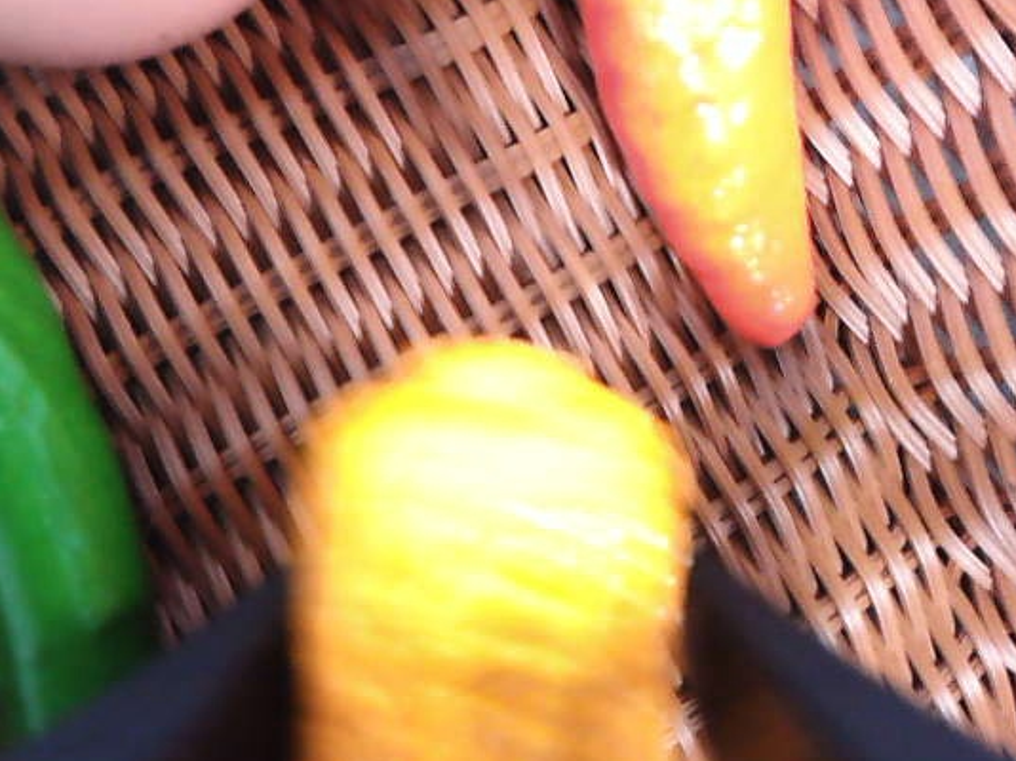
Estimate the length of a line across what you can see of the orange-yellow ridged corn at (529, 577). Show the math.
Physical size ≈ 4.5 cm
Opposite edges: (292, 577), (685, 577)
Size in the image = 685 - 292 = 393 px
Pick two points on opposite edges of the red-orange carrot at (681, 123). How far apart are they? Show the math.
Physical size ≈ 2.6 cm
Opposite edges: (612, 130), (796, 113)
Size in the image = √((796 - 612)² + (130 - 113)²) = 185 px
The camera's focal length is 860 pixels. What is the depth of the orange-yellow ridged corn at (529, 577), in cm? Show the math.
Distance = focal length × physical size / size in the image = 860 × 4.5 / 393 = 9.8 cm
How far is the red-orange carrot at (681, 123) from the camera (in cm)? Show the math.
Distance = focal length × physical size / size in the image = 860 × 2.6 / 185 = 12.1 cm
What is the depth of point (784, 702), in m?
0.084
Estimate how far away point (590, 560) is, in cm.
9.2
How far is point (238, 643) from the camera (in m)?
0.093
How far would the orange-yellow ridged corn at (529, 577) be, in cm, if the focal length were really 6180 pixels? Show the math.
Distance = focal length × physical size / size in the image = 6180 × 4.5 / 393 = 70.8 cm
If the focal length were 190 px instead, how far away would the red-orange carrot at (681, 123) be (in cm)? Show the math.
Distance = focal length × physical size / size in the image = 190 × 2.6 / 185 = 2.7 cm
